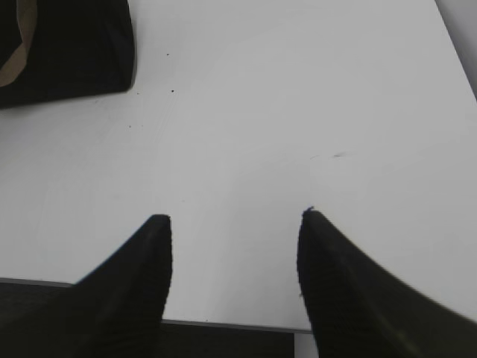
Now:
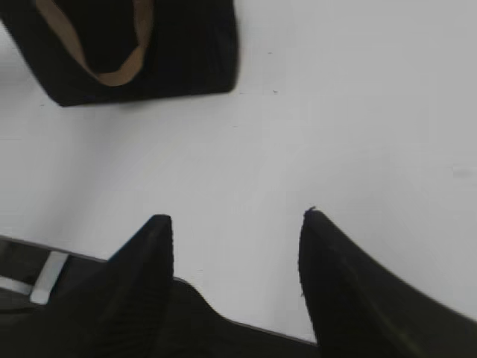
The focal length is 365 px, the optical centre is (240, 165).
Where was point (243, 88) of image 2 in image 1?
[140, 88]
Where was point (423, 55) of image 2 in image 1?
[307, 55]
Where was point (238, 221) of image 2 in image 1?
[141, 219]
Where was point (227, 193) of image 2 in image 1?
[129, 193]
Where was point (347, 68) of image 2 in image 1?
[241, 67]
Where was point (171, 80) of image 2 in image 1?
[61, 81]
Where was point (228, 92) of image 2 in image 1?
[125, 91]
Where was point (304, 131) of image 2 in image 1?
[204, 127]
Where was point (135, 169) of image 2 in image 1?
[24, 176]
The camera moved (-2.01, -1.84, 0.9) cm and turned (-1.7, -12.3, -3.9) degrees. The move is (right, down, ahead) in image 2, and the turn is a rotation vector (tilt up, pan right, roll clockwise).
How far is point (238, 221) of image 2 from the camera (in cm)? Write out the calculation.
Match in image 1: (141, 219)
Lens distortion: small
Corrected for the turn = (141, 219) rotated by (1.7, 12.3, 3.9) degrees = (219, 202)
Shift in x = 219 - 238 = -19 px
Pixels from centre = 219 - 240 = -21 px
Depth = (focal length * move right - pixels from centre * move ahead) / shift = (365 * (-2.01) - (-21) * 0.9) / (-19) = (-733.65 - (-18.9)) / (-19) = -714.75 / (-19) = 37.6 cm
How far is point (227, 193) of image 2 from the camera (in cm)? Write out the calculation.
Match in image 1: (129, 193)
Lens distortion: small
Corrected for the turn = (129, 193) rotated by (1.7, 12.3, 3.9) degrees = (209, 176)
Shift in x = 209 - 227 = -18 px
Pixels from centre = 209 - 240 = -31 px
Depth = (focal length * move right - pixels from centre * move ahead) / shift = (365 * (-2.01) - (-31) * 0.9) / (-18) = (-733.65 - (-27.9)) / (-18) = -705.75 / (-18) = 39.2 cm
